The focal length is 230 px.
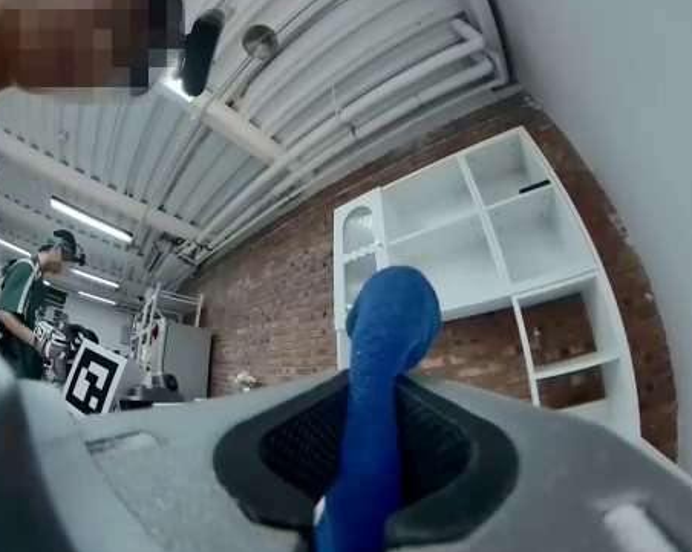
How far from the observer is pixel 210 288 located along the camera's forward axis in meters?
3.006

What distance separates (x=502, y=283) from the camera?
2.083 feet

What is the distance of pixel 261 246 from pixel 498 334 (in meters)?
2.228

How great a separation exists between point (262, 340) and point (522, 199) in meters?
2.000

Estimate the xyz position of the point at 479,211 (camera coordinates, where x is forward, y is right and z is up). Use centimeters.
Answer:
(73.6, 48.7, 23.1)

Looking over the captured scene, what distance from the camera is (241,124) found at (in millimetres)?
1559

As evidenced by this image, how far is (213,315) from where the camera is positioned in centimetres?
269.2

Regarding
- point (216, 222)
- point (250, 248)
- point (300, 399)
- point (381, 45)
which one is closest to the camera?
point (300, 399)

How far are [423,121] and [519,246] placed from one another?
1.098 metres

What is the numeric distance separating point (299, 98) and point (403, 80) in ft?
2.823

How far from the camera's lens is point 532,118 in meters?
0.915

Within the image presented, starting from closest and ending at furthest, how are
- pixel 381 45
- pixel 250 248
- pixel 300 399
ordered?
pixel 300 399 → pixel 381 45 → pixel 250 248

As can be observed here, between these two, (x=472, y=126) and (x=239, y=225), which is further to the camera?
(x=239, y=225)

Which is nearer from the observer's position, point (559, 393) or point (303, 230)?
point (559, 393)

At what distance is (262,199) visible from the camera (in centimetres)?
202.2

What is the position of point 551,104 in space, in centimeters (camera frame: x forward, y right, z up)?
(75.2, 109.1, 91.1)

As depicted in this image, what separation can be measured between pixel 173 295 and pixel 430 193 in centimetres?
323.6

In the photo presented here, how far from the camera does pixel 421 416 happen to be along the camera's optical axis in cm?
7.9

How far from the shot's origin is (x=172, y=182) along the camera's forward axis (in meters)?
2.222

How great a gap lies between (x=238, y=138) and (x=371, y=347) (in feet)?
6.706

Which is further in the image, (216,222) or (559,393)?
(216,222)

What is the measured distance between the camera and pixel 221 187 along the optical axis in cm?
234.4

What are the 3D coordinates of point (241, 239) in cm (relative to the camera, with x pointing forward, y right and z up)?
(274.4, -129.9, 43.4)
